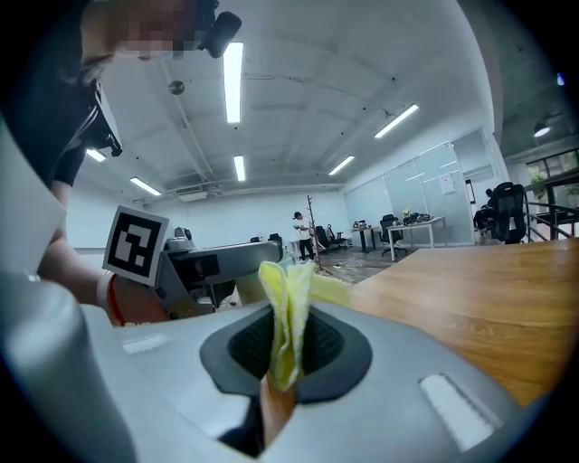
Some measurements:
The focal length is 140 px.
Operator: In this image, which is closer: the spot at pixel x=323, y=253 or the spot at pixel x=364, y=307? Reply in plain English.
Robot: From the camera's viewpoint, the closer of the spot at pixel x=323, y=253 and the spot at pixel x=364, y=307 is the spot at pixel x=364, y=307.
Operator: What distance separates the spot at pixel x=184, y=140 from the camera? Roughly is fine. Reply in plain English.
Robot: The depth at the spot at pixel x=184, y=140 is 7 ft.
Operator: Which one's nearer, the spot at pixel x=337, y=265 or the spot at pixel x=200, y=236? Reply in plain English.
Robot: Out of the spot at pixel x=337, y=265 and the spot at pixel x=200, y=236, closest to the camera is the spot at pixel x=337, y=265.
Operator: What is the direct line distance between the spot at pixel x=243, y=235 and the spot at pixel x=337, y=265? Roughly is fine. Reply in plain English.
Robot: As the crow flies, the spot at pixel x=243, y=235 to the spot at pixel x=337, y=265 is 11 ft.
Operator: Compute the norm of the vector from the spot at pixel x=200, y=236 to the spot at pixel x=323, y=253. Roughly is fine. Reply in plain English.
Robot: The segment joining the spot at pixel x=200, y=236 and the spot at pixel x=323, y=253 has a length of 15 ft.
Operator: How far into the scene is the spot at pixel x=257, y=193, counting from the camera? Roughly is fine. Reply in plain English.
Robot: From the lens, the spot at pixel x=257, y=193 is about 17 ft away.
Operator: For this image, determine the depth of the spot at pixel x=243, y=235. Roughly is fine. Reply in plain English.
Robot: Measured from the camera, the spot at pixel x=243, y=235 is 16 ft away.
